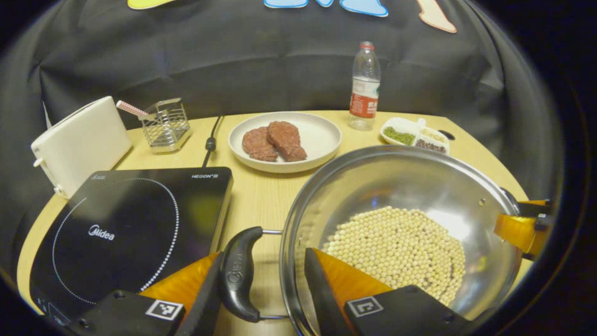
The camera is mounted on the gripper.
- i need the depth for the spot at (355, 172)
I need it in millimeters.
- The spot at (355, 172) sits about 203mm away.
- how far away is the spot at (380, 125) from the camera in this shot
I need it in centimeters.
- That's 46.9cm.
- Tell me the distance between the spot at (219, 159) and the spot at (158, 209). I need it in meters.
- Straight line: 0.185m.
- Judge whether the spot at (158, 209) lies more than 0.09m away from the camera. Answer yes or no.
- Yes.
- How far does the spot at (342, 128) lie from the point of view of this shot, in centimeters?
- About 44.6cm.
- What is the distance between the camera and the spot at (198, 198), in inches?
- 7.4in or so.
